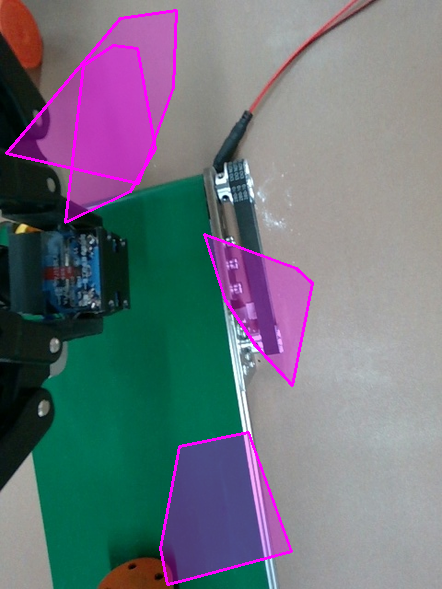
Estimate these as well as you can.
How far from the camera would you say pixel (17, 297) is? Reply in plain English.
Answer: Close to 13.5 centimeters.
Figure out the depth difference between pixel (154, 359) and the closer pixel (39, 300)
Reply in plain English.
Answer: Approximately 8.5 centimeters.
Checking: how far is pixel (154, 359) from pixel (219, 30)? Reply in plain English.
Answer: They're about 25.5 centimeters apart.
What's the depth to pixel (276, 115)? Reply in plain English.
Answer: Somewhere near 26.8 centimeters.
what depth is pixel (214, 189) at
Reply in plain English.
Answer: I'd estimate 21.4 centimeters.
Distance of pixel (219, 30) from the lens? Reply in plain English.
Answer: 27.5 centimeters from the camera.
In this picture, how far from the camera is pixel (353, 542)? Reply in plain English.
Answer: Around 26.5 centimeters.
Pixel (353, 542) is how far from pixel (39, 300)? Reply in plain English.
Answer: About 28.1 centimeters.
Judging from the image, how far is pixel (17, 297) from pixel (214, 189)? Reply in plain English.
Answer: Estimated: 12.6 centimeters.
